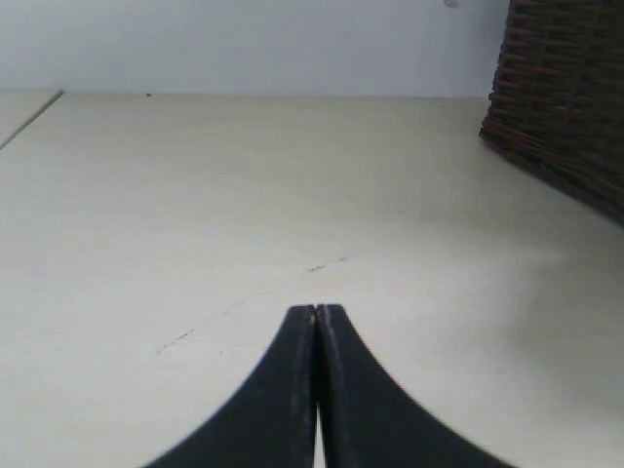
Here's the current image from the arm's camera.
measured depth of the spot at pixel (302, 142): 55.3 centimetres
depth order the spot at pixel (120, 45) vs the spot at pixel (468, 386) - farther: The spot at pixel (120, 45)
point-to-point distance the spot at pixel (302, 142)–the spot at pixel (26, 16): 39.4 centimetres
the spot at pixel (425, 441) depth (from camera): 6.3 centimetres
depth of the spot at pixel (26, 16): 61.4 centimetres
